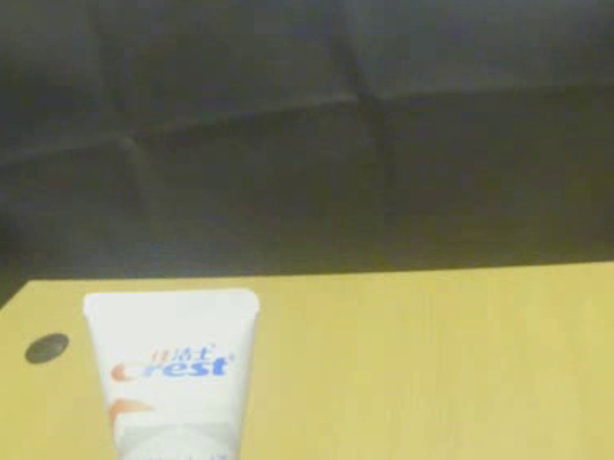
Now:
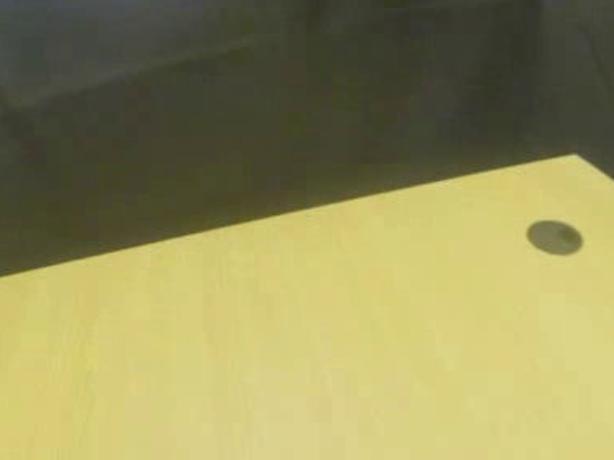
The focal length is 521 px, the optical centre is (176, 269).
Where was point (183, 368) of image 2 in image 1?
[555, 409]
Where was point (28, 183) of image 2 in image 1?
[370, 180]
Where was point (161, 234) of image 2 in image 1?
[490, 257]
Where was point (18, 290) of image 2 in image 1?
[354, 294]
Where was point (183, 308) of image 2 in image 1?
[546, 344]
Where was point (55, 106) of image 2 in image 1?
[419, 103]
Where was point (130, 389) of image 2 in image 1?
[503, 425]
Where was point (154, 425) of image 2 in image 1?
out of view
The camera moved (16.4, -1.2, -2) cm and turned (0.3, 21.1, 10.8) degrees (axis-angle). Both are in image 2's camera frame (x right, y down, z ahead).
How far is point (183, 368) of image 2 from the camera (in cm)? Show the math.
Match in image 1: (555, 409)
Lens distortion: too large to triangulate
Depth by eye ≈ 39.6 cm
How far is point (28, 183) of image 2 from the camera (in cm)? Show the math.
Match in image 1: (370, 180)
Lens distortion: too large to triangulate
Depth by eye ≈ 61.6 cm
